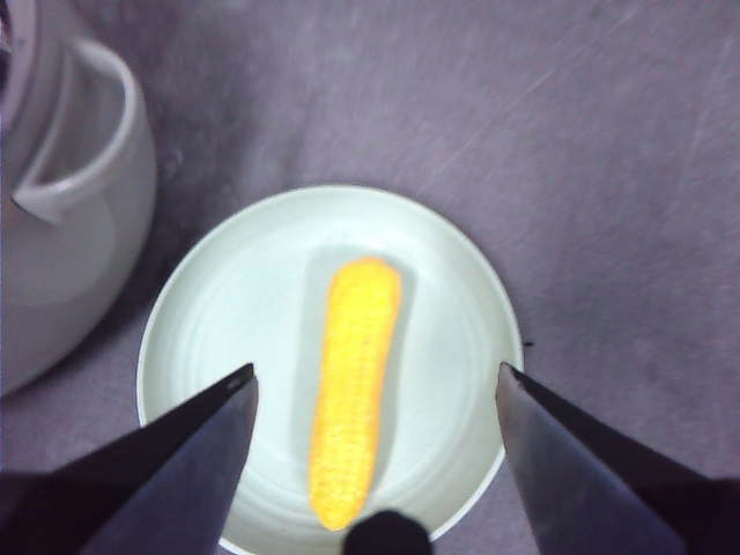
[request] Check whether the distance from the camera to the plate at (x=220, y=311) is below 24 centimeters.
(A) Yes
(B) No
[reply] (B)
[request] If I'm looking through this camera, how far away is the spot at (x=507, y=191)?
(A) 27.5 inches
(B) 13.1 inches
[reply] (B)
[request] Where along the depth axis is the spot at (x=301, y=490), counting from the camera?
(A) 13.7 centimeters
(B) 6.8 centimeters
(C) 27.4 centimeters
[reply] (C)
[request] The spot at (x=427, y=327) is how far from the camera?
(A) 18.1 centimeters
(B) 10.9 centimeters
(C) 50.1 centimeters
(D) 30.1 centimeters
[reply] (D)
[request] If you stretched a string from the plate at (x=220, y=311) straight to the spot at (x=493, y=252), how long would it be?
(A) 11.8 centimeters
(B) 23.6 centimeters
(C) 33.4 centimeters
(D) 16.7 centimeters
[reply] (D)
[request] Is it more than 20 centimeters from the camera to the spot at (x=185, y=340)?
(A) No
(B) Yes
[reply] (B)
